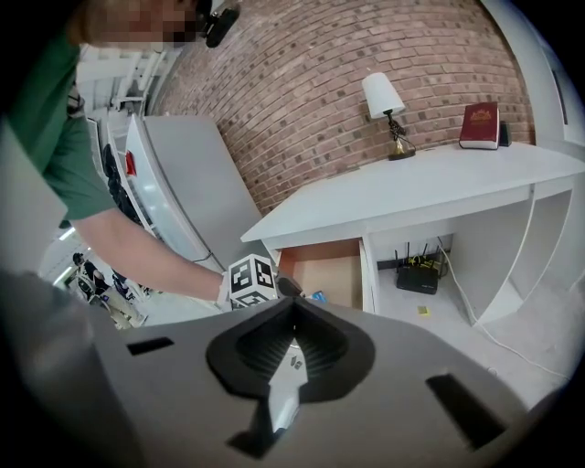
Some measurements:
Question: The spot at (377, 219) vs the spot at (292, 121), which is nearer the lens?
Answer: the spot at (377, 219)

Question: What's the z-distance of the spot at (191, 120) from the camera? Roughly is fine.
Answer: 24 in

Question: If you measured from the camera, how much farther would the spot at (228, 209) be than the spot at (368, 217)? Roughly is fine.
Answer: 23 in

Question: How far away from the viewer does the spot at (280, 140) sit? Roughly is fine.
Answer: 30 in

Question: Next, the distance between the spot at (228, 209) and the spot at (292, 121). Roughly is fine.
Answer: 26 in

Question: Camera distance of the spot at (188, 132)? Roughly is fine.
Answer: 23 in

